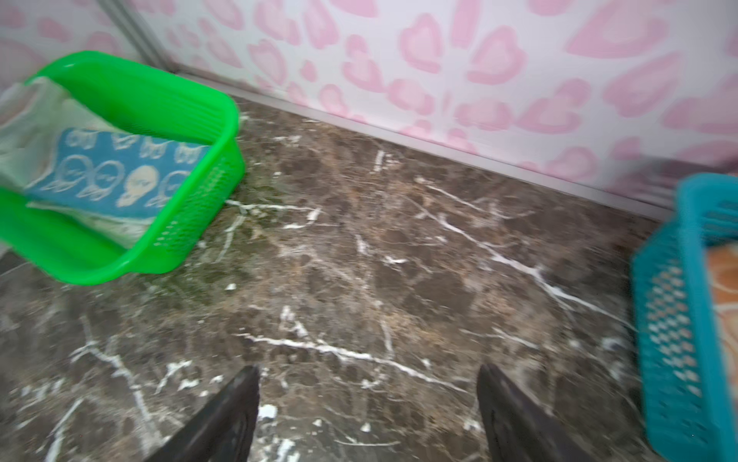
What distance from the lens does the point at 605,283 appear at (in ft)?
1.013

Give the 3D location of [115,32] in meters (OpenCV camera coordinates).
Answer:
(-0.468, -0.345, 0.480)

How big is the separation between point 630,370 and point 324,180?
42.5 cm

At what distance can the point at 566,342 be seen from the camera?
0.947ft

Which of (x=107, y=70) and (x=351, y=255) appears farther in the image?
(x=107, y=70)

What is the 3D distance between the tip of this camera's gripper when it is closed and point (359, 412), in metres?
0.227

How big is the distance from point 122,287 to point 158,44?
45.9 cm

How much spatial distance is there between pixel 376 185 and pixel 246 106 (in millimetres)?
296

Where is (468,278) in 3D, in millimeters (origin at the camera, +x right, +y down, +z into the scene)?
(127, 56, 324)

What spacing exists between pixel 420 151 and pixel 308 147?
7.21 inches

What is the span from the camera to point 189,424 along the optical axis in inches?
2.62

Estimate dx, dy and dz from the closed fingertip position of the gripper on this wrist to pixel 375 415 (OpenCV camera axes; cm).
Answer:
(1.0, 13.4, 18.3)

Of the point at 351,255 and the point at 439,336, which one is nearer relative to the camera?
the point at 439,336

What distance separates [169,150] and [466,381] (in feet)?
1.614

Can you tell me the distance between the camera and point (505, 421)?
0.248ft

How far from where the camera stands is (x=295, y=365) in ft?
0.990

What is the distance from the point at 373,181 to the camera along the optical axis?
39.1cm

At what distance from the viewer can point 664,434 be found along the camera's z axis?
9.07 inches

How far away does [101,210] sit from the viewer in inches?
14.20

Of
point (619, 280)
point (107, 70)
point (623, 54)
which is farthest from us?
point (107, 70)

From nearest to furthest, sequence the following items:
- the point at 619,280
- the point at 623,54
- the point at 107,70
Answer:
the point at 623,54
the point at 619,280
the point at 107,70

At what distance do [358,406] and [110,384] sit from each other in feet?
0.983

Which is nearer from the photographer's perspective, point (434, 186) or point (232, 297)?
point (232, 297)

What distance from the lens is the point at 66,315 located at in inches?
13.72

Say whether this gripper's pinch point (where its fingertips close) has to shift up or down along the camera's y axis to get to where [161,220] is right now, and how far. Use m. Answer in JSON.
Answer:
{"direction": "up", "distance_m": 0.062}

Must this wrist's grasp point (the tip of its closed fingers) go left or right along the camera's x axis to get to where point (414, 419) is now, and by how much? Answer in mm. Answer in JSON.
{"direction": "right", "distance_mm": 51}

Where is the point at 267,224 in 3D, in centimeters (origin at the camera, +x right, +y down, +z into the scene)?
(-14.5, -0.9, 37.8)
